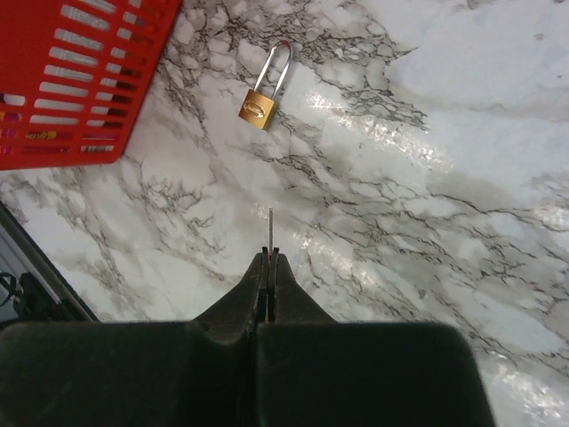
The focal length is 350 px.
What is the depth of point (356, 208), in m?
0.273
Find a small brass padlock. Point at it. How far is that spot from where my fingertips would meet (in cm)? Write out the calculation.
Where the fingertips would meet: pixel (272, 261), depth: about 14.9 cm
Small brass padlock: pixel (258, 108), depth: about 29.7 cm
Forward = object depth - fingertip depth = 29.7 - 14.9 = 14.8 cm
Right of the fingertips: about -1.8 cm
Down from the fingertips: about -11.0 cm
Distance = sqrt(forward^2 + right^2 + down^2) = sqrt(14.8^2 + (-1.8)^2 + (-11.0)^2) = 18.5 cm
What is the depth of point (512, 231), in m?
0.223
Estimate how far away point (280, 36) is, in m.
0.297
